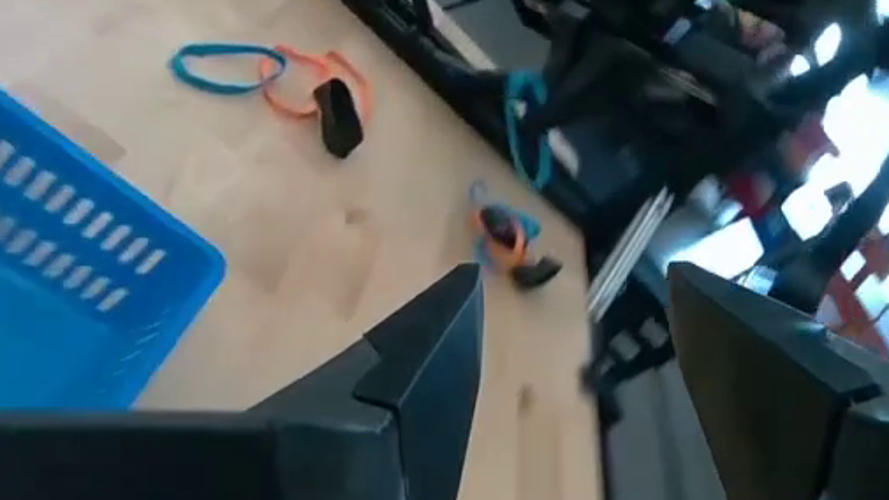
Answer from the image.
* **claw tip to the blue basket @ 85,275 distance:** 7.8 inches.
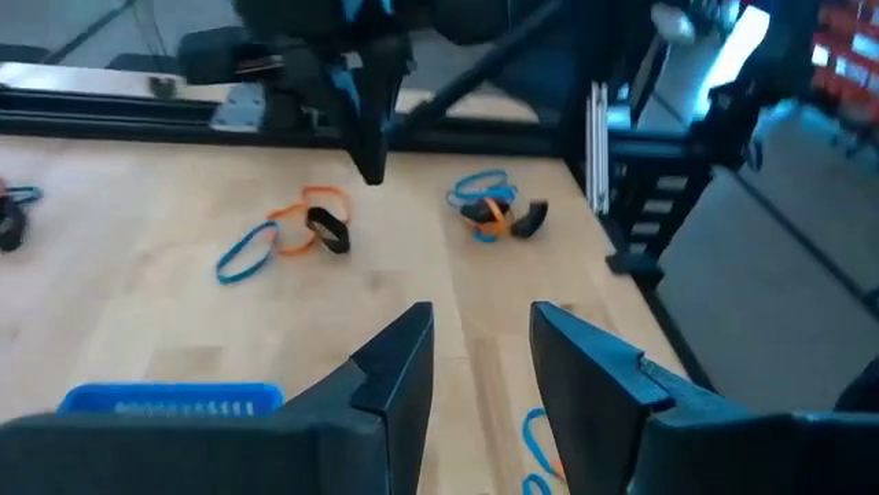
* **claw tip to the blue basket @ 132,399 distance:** 9.4 inches.
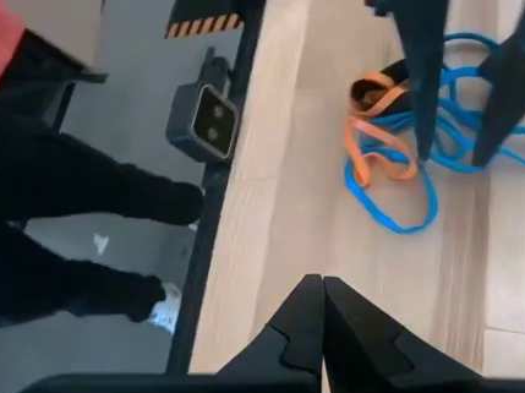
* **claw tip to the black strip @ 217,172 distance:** 9.0 inches.
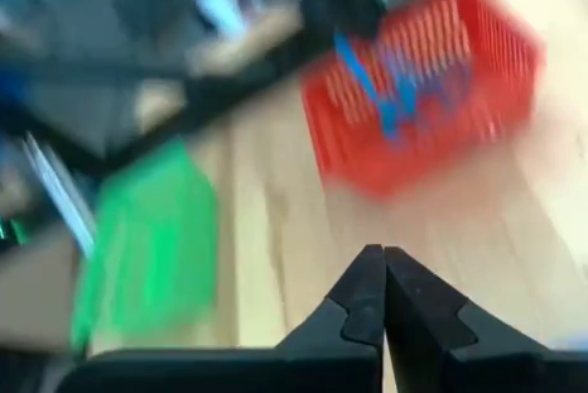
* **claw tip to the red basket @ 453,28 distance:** 10.5 inches.
